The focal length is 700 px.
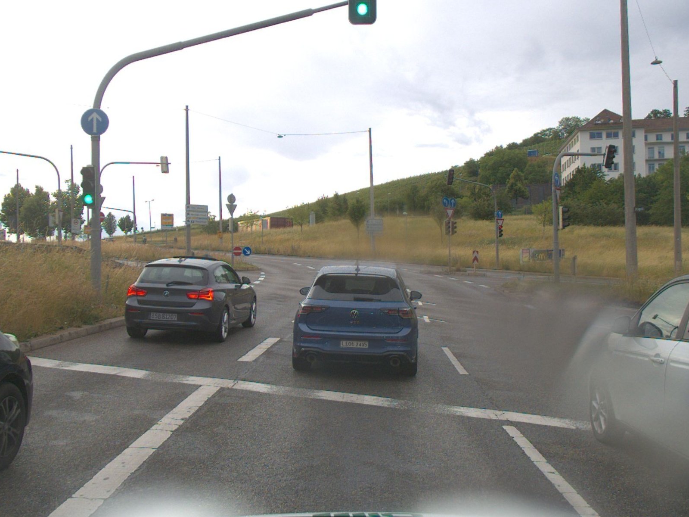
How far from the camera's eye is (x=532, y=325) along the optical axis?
55.9 ft

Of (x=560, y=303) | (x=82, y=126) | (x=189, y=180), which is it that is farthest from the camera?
(x=189, y=180)

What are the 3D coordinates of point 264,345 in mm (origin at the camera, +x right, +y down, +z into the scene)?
(-1407, 1465, 12233)

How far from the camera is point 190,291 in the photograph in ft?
38.5

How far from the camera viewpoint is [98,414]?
6.80m

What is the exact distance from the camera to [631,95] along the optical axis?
25.6 m

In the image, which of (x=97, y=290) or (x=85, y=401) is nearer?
(x=85, y=401)

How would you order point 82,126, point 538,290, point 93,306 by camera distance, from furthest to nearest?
point 538,290, point 82,126, point 93,306

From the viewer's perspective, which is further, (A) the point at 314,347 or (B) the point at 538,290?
(B) the point at 538,290

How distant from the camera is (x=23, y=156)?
125 feet

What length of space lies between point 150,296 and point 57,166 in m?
30.7

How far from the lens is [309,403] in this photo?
28.5 feet

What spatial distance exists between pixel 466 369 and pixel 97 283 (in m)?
8.56

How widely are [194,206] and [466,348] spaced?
149 ft

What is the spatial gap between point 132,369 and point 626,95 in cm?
2204

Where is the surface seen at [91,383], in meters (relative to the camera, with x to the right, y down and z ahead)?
(-3.06, 1.44, 8.37)

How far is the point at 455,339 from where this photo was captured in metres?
14.1

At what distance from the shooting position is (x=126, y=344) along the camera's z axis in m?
11.8

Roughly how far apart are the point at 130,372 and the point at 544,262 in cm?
4291

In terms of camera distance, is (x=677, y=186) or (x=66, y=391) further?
(x=677, y=186)

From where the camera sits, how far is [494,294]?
85.7ft

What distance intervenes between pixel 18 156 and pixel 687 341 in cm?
3913

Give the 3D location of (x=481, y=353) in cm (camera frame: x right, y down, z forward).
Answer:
(242, 160, 1235)
